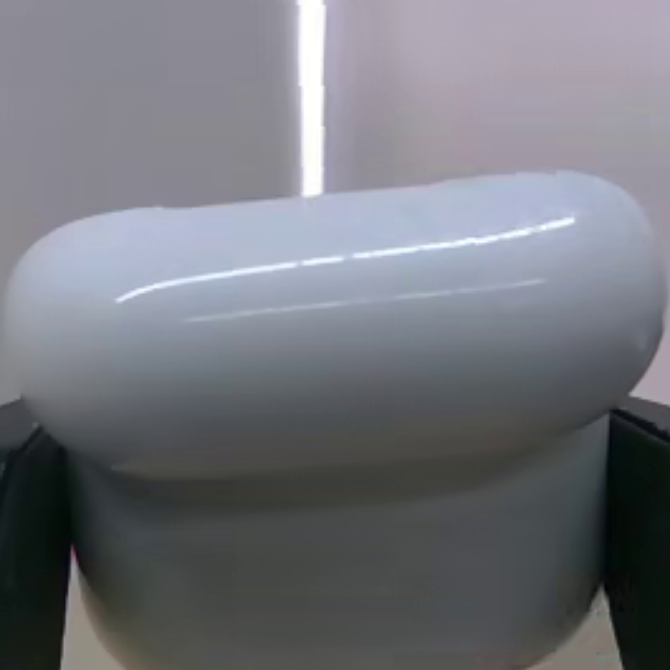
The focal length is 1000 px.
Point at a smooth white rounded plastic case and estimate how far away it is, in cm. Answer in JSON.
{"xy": [324, 408], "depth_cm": 7.5}
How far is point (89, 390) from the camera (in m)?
0.074
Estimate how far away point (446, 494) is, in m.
0.083
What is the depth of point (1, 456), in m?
0.079
